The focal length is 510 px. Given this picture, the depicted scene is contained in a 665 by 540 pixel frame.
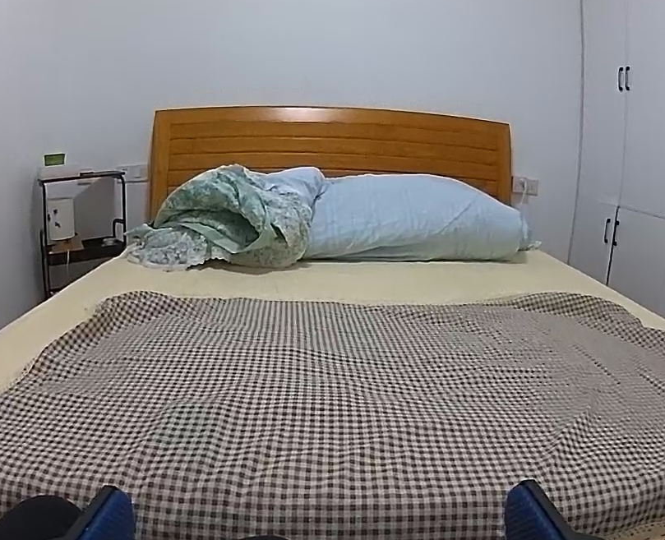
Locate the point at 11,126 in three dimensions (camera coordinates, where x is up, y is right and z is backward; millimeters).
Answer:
(702, -1409, -1878)

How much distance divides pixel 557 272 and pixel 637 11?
1.41 meters

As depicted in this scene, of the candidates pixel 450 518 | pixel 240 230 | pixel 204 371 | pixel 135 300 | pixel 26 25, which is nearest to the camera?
pixel 450 518

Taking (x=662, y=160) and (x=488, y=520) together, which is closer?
(x=488, y=520)

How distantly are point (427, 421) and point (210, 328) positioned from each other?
1.731 ft

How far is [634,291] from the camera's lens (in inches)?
78.96

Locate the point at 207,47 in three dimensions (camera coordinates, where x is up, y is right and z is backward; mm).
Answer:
(1119, -598, -2283)

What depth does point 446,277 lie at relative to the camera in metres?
1.56

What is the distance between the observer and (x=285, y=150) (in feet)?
7.73

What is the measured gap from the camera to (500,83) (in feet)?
8.00

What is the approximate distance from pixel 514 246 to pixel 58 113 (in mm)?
2230

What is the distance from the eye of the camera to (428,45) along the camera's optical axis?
2.38 meters

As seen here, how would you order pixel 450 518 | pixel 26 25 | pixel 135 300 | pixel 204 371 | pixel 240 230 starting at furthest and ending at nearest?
pixel 26 25, pixel 240 230, pixel 135 300, pixel 204 371, pixel 450 518

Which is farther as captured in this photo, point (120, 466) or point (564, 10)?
point (564, 10)

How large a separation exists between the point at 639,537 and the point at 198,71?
8.092 feet

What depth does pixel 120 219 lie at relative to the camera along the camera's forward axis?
2.34 metres

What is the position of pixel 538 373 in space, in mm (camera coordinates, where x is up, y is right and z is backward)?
(-178, 376, -854)

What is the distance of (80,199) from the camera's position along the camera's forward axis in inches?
85.37

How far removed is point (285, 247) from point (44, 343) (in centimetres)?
84.4

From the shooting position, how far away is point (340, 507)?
1.624ft

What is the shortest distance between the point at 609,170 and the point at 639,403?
6.153ft

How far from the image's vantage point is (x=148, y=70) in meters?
2.27

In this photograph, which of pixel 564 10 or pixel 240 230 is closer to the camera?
pixel 240 230
